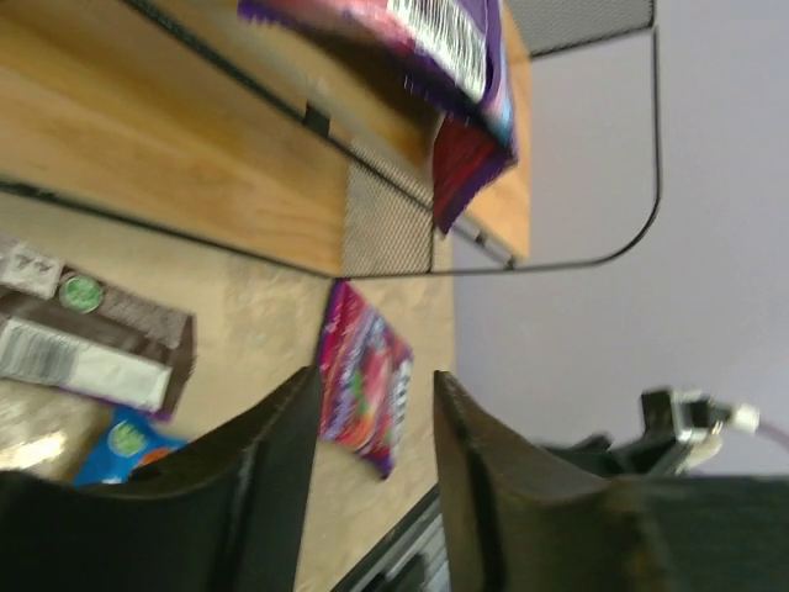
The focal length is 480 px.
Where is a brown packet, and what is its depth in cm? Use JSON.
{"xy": [78, 333], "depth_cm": 21.5}
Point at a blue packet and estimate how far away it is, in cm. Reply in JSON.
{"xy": [130, 444], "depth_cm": 23.3}
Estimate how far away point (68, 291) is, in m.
0.214
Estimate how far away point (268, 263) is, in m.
0.343
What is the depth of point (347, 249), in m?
0.401
